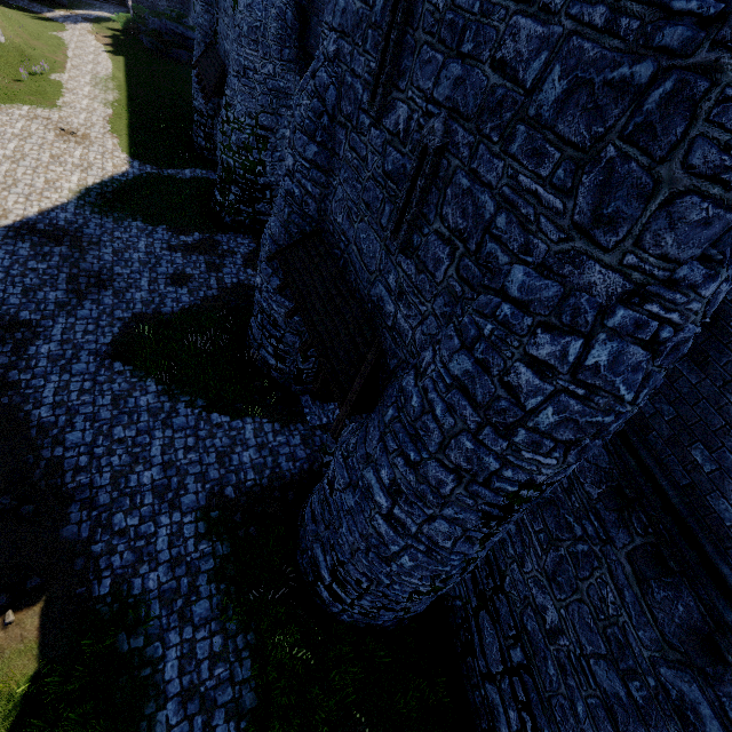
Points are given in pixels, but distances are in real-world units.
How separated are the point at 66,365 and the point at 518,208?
14.3 metres

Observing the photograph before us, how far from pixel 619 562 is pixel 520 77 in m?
7.16

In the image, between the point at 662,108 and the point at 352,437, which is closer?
the point at 662,108

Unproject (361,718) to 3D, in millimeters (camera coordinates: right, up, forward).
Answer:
(-93, -8187, 8492)

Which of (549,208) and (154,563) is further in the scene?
(154,563)

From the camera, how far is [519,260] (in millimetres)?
4555

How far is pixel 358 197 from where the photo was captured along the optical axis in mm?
8039

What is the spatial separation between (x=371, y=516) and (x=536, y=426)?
13.2 ft

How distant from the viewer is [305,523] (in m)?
10.4

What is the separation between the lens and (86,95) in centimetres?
2589

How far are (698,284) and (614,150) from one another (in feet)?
5.05

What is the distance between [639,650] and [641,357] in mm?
4891

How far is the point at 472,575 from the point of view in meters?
9.65

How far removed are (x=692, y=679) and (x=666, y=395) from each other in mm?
3796

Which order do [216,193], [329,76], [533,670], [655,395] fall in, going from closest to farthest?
1. [655,395]
2. [533,670]
3. [329,76]
4. [216,193]

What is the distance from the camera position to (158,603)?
29.1 ft

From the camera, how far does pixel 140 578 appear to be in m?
9.09

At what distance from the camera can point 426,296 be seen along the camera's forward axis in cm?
632

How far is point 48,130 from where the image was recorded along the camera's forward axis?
69.4 feet

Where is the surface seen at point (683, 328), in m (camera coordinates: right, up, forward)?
(3.28, 0.38, 3.78)

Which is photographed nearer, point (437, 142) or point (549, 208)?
point (549, 208)

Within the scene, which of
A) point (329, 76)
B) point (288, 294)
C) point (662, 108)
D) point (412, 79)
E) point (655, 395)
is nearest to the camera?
point (662, 108)

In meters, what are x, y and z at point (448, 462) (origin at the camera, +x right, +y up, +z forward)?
(1.27, -1.48, 5.60)
